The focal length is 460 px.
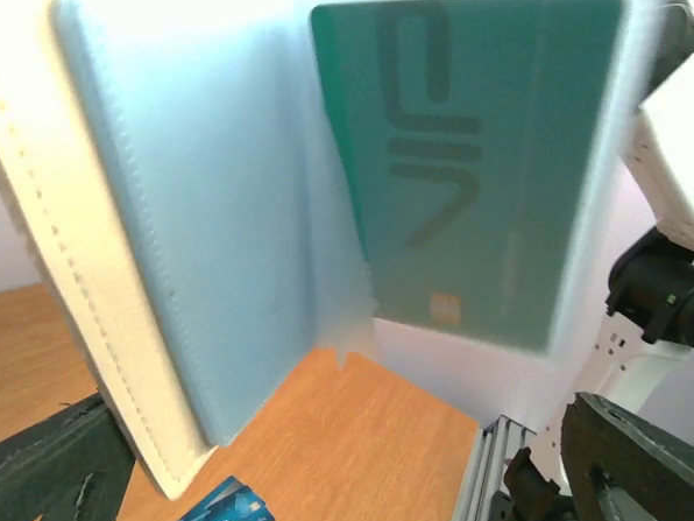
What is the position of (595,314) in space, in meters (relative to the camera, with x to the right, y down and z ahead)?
(0.409, 0.088, 0.747)

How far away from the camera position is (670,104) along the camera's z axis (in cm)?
29.2

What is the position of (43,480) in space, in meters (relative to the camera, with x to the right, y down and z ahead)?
(-0.045, 0.033, 0.067)

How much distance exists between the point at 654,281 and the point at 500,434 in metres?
0.475

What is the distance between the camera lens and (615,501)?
0.267 feet

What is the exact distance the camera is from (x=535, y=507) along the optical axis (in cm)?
49.1

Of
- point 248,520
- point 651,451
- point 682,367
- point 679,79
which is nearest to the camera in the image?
point 651,451

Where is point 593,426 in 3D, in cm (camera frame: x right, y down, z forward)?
(4.4, 3.0, 8.2)

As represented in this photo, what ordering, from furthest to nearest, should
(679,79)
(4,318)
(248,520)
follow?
(4,318) → (248,520) → (679,79)

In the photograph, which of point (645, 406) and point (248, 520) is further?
point (645, 406)

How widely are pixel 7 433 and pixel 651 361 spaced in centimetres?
64.0

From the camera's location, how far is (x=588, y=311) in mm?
750

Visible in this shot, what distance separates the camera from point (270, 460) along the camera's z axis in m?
0.565

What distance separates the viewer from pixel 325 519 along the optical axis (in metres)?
0.518

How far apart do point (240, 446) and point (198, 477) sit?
0.225 ft

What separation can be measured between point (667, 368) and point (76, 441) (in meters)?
0.487

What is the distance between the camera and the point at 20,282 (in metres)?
0.688

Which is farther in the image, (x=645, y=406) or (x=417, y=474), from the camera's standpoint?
(x=645, y=406)

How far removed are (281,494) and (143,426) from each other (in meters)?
0.510

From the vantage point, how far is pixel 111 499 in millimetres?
86

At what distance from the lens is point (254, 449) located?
0.573 meters

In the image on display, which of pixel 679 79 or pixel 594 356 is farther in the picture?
pixel 594 356
